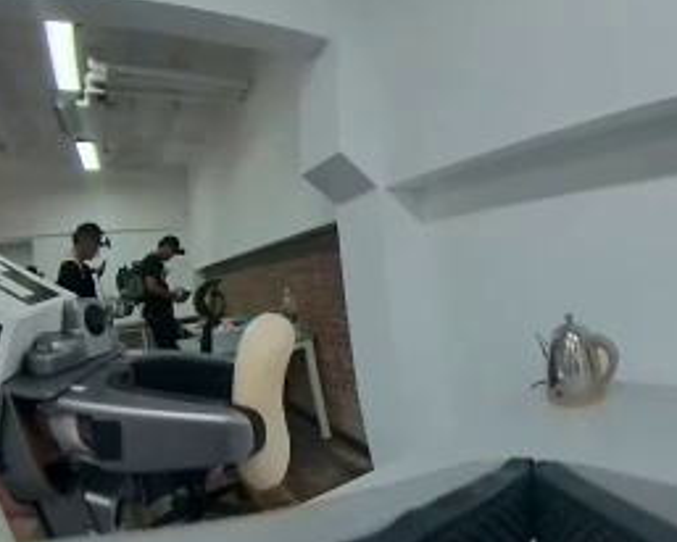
Find the depth of point column 251, row 67. -> 349.9cm
distance from camera to point column 451, row 438? -> 84.9cm
Find the depth of point column 586, row 314. -> 94.2cm
Now determine: point column 449, row 369 or point column 530, row 367, which is farther from the camera? -> point column 449, row 369
Q: distance between point column 530, row 367 and point column 499, row 61? -> 93.9cm
which is deeper point column 594, row 514 or point column 499, row 61 -> point column 499, row 61
